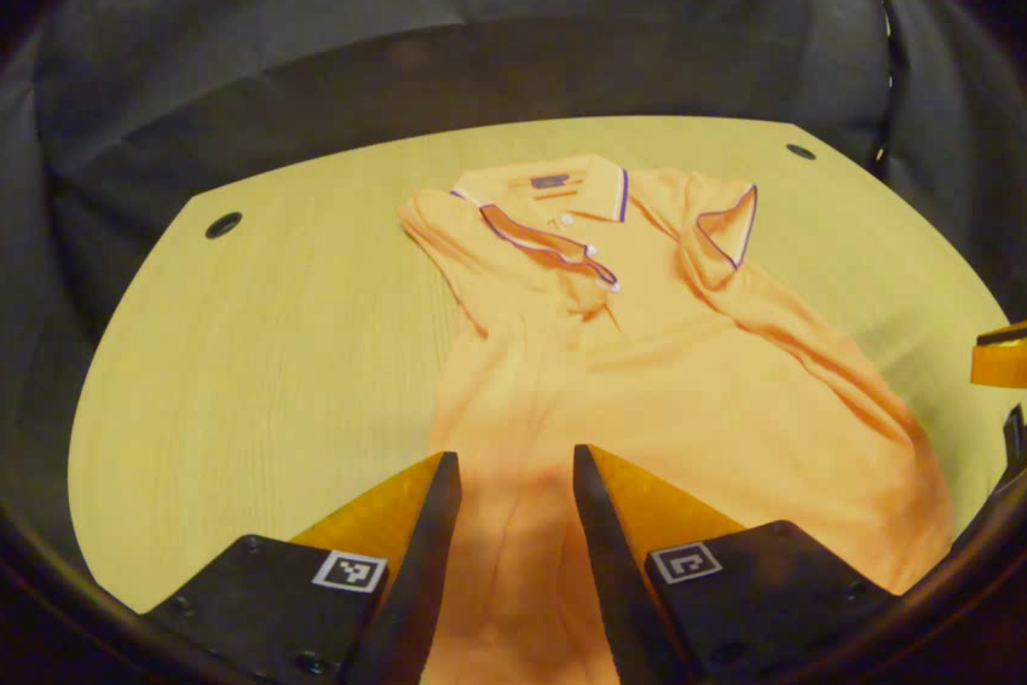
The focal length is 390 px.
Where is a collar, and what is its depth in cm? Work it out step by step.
Pixel: (515, 185)
Endpoints: (456, 183), (628, 188)
Span in pixels = sqrt((628 - 456)**2 + (188 - 183)**2) = 172 px
Real span ~ 18.5 cm
Distance = focal length * real span / span in pixels = 390 * 18.5 / 172 = 41.9 cm
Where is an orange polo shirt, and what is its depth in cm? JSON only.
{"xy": [639, 349], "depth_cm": 23.2}
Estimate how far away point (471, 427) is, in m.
0.199
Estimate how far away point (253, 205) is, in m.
0.450
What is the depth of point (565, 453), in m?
0.184
